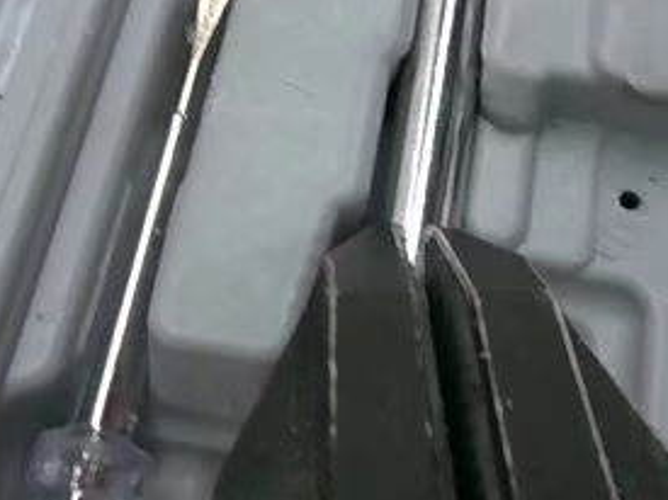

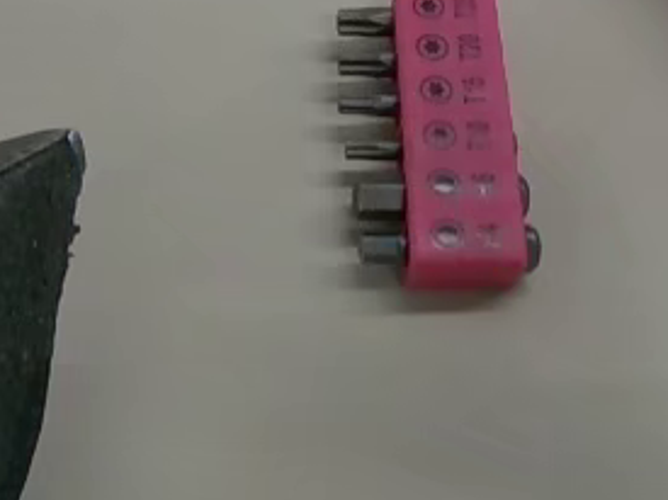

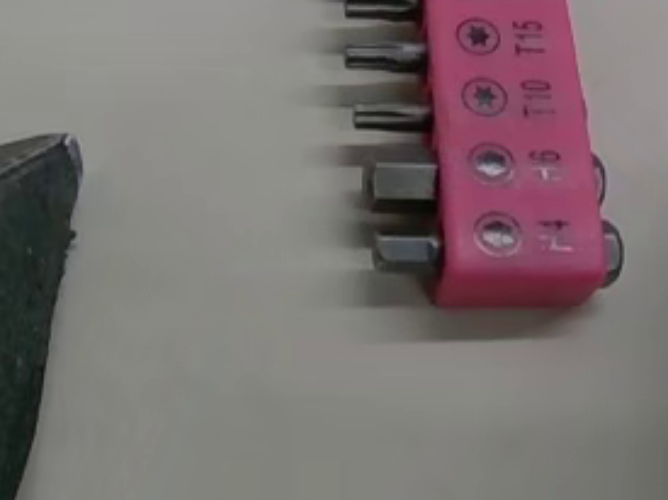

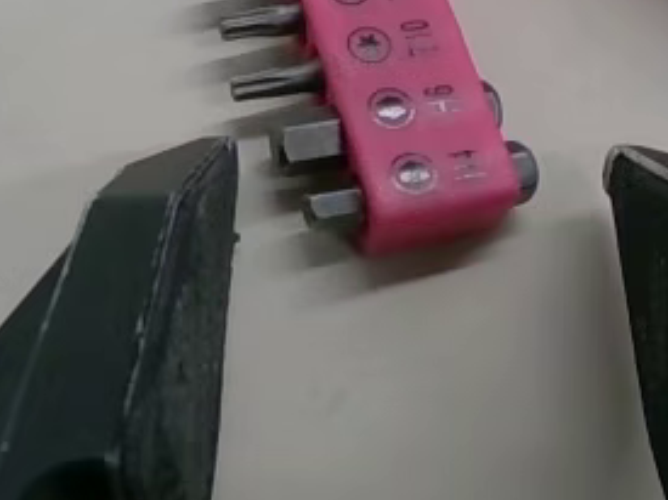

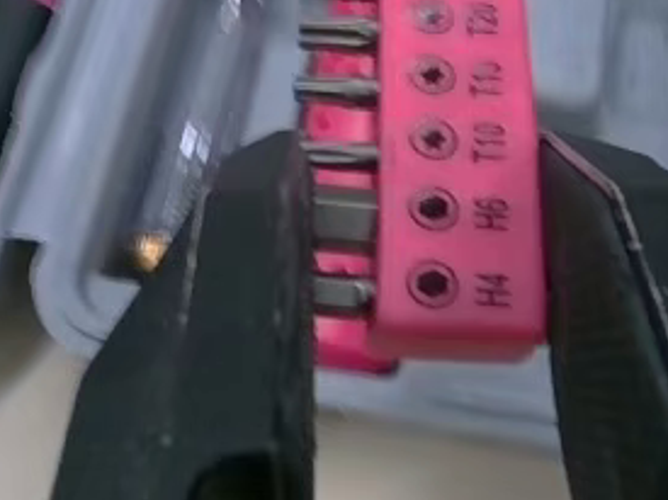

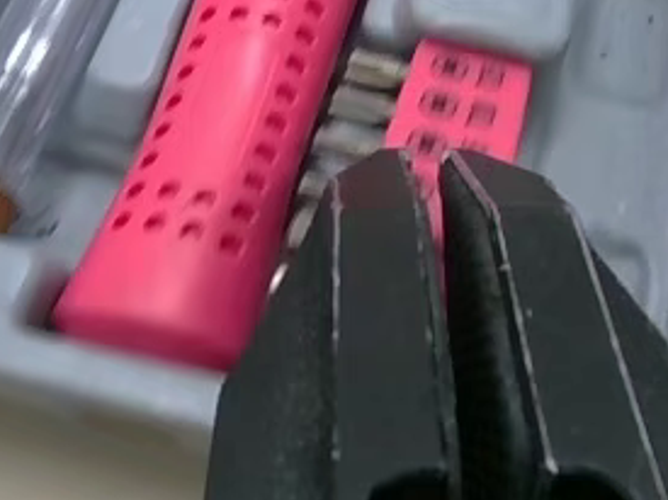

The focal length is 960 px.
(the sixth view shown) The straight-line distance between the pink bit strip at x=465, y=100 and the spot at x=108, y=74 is 4.9 centimetres.
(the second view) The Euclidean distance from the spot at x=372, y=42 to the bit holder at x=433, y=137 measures 2.5 centimetres.
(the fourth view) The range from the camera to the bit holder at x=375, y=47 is 10.3 centimetres.
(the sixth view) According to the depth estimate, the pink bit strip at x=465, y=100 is 12.1 centimetres from the camera.
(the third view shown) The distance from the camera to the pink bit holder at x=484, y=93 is 10.0 centimetres.
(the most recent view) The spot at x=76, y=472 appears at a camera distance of 11.9 centimetres.
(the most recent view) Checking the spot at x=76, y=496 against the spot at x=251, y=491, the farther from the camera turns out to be the spot at x=76, y=496.
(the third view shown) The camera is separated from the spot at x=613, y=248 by 9.5 centimetres.
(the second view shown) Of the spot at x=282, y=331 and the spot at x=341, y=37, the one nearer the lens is the spot at x=282, y=331.
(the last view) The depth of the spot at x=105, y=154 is 13.2 centimetres.
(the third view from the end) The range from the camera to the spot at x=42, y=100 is 10.7 centimetres.
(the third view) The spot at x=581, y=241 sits 9.3 centimetres from the camera.
